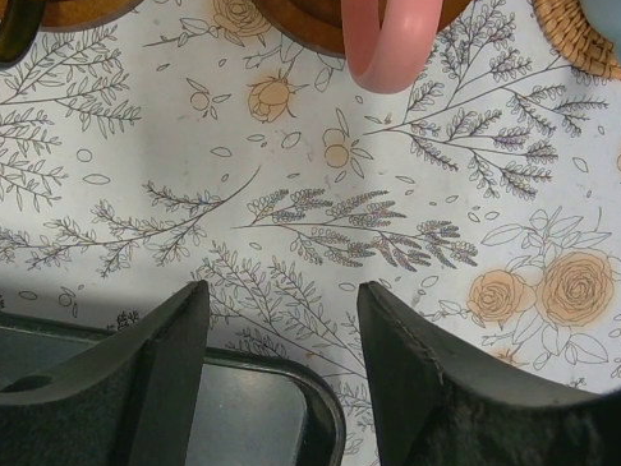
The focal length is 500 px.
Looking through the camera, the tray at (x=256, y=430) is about 25 cm away.
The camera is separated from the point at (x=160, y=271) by 23 cm.
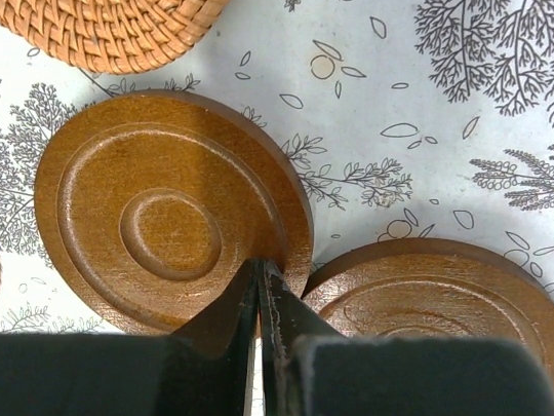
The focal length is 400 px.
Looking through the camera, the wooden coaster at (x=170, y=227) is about 15 cm away.
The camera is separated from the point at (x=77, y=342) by 3 cm.
